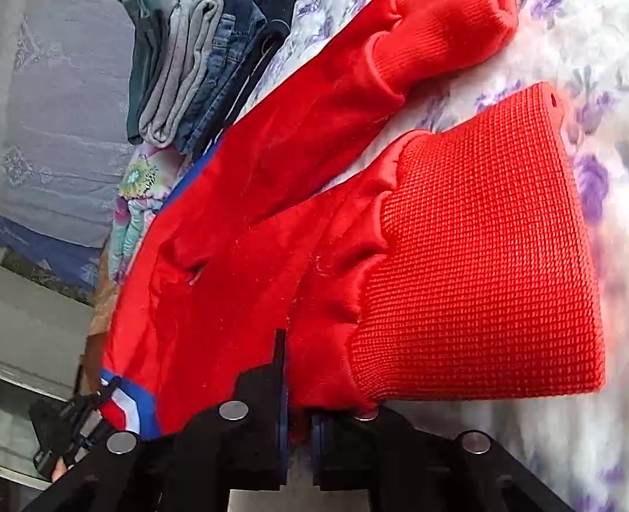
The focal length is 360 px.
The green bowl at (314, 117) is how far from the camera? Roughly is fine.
not in the image
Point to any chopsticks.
can't see any chopsticks
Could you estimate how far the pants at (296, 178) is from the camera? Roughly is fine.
166 mm
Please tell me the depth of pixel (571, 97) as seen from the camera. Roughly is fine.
68 mm
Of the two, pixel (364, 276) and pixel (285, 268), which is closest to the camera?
pixel (364, 276)
